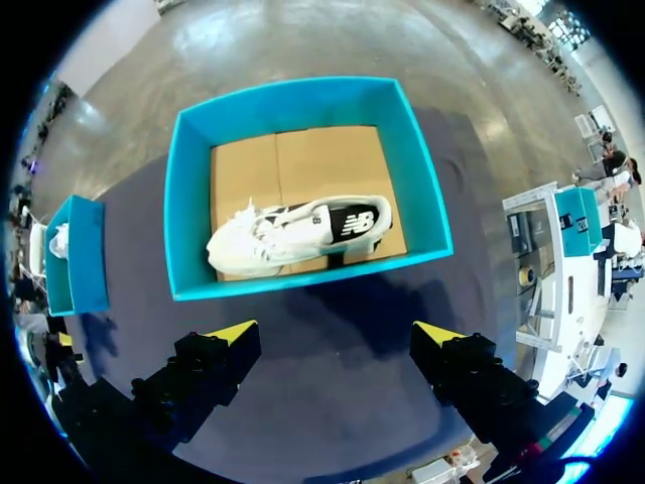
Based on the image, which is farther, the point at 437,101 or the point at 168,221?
the point at 437,101

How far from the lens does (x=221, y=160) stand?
0.356 m

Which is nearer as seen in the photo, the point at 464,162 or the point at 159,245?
the point at 159,245

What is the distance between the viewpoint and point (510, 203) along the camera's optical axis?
0.810 metres

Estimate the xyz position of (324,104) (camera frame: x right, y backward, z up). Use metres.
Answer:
(-0.022, -0.311, 0.252)

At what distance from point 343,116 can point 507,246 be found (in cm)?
50.5

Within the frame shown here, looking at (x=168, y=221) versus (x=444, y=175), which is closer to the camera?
(x=168, y=221)

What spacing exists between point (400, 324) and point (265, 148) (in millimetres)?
429

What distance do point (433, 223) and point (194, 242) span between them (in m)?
0.361

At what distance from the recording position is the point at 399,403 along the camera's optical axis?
362 mm

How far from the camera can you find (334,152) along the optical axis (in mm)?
382

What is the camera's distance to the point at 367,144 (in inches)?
15.38

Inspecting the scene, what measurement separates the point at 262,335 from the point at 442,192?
0.461 meters

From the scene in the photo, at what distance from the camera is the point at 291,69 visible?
39.0 cm

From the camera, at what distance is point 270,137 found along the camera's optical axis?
370 millimetres

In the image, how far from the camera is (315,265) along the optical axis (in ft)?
1.187

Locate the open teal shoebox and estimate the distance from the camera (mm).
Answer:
[302,105], 304 mm

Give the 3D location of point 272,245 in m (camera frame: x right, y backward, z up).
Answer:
(-0.082, -0.265, 0.003)
